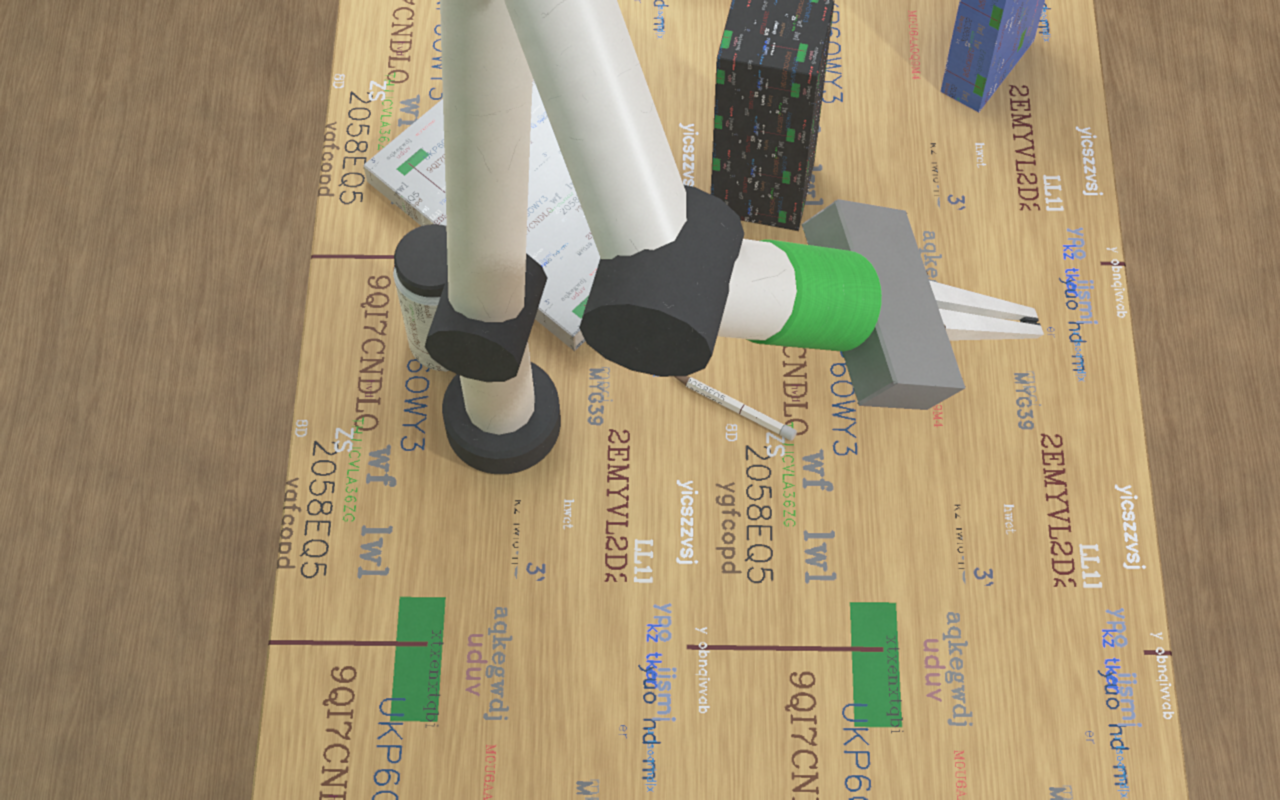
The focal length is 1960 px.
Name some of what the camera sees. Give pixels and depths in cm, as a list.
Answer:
- box [769,107]: 144.4 cm

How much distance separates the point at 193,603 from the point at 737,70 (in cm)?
110.1

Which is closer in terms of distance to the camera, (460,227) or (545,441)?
(460,227)

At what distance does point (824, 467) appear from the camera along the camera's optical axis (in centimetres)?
148.0

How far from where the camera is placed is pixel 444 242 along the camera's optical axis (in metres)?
1.428

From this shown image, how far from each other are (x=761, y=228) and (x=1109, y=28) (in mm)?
1201

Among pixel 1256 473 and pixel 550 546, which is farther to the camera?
pixel 1256 473

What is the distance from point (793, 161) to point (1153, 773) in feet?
1.706

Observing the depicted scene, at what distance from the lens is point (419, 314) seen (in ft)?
4.733

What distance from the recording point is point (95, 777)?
6.992 feet

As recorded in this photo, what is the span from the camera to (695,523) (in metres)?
1.459

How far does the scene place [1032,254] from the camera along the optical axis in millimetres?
1568

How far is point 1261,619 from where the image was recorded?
2.208 metres

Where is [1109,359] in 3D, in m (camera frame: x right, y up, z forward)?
(0.365, 0.031, 1.522)

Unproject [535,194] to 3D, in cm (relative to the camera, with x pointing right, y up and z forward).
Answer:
(-8.4, 16.5, 157.0)

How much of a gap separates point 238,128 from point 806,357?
1.241 meters

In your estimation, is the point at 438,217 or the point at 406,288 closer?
the point at 406,288

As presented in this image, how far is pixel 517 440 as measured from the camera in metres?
1.454
